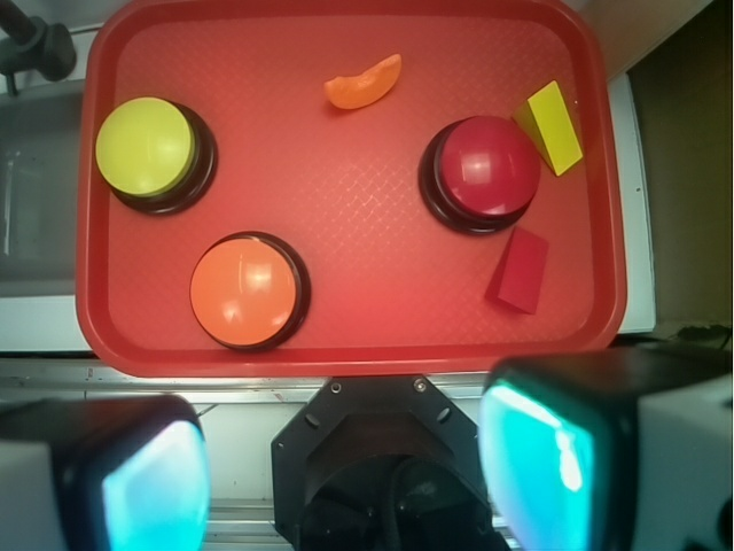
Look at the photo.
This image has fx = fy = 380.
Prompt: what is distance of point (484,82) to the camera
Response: It's 11.7 inches away.

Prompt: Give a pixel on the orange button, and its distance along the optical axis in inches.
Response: (243,290), 9.7 inches

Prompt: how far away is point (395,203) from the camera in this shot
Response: Roughly 11.5 inches.

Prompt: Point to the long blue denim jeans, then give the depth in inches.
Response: I don't see any long blue denim jeans in this image.

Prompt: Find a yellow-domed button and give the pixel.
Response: (147,149)

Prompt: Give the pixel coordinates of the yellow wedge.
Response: (549,125)

